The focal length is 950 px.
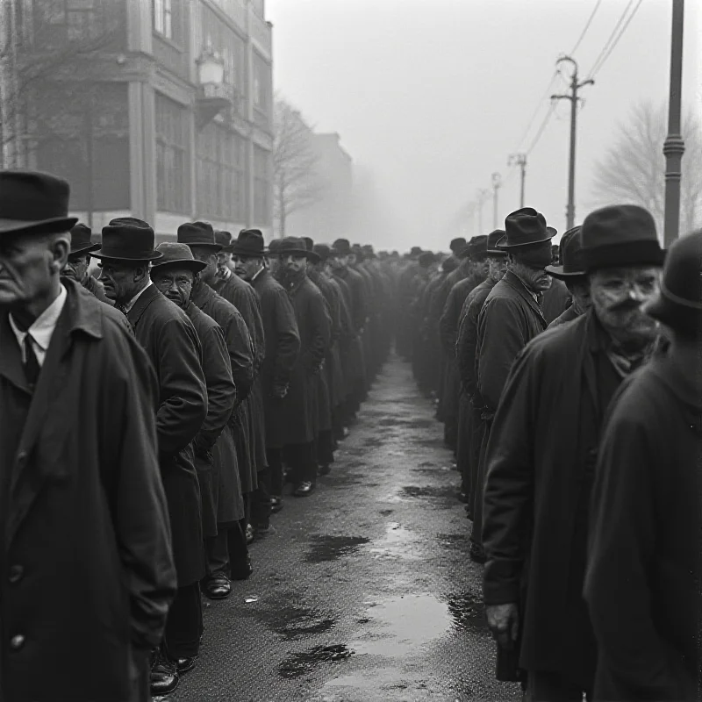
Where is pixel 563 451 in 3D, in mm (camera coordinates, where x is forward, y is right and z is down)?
(3080, 690, 326)

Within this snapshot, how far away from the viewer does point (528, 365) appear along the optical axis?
323 centimetres

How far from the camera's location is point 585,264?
10.2 feet

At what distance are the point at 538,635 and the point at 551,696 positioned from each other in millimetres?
238

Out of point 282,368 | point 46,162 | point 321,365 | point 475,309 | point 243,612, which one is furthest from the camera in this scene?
point 46,162

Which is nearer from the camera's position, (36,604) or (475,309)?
(36,604)

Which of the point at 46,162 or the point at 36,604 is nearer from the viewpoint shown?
the point at 36,604

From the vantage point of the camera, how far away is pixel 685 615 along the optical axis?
2.37 meters

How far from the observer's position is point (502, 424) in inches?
130

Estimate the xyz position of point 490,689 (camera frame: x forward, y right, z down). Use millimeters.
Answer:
(4973, 728, 1770)

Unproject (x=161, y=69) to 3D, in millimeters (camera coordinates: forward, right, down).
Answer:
(31062, -6182, -9194)

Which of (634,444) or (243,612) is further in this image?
(243,612)

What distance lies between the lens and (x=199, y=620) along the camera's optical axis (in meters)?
5.26

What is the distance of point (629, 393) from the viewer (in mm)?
2414

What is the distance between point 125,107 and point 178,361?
2665 centimetres

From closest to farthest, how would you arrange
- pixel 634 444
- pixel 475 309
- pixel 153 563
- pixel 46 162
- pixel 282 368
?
pixel 634 444 < pixel 153 563 < pixel 475 309 < pixel 282 368 < pixel 46 162

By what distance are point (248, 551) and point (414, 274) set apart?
578 inches

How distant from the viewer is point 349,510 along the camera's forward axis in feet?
29.6

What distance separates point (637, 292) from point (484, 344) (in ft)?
9.45

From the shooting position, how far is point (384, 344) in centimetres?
2356

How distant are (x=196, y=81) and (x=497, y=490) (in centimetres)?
3406

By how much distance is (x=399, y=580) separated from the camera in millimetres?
6848

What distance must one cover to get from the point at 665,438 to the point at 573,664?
1110mm
